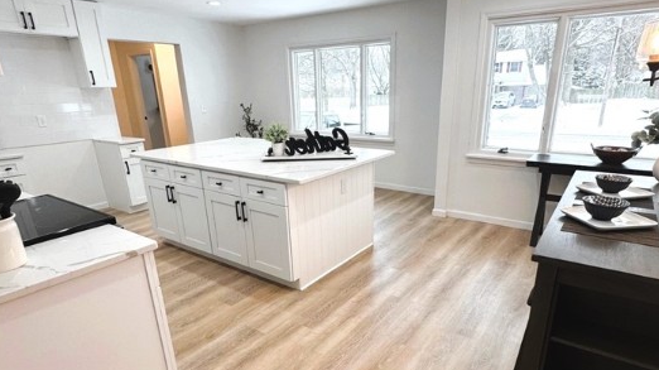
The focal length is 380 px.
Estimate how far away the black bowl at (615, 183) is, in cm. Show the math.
Endpoints: (595, 180), (631, 182)
Real size ≈ 18.9 cm
Size in the image = √((631 - 595)² + (182 - 180)²) = 36 px
Distance from the camera = focal length × real size / size in the image = 380 × 18.9 / 36 = 199.5 cm
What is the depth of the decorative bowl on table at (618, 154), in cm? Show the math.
Endpoints: (592, 149), (638, 152)
Real size ≈ 34.3 cm
Size in the image = √((638 - 592)² + (152 - 149)²) = 46 px
Distance from the camera = focal length × real size / size in the image = 380 × 34.3 / 46 = 283.3 cm
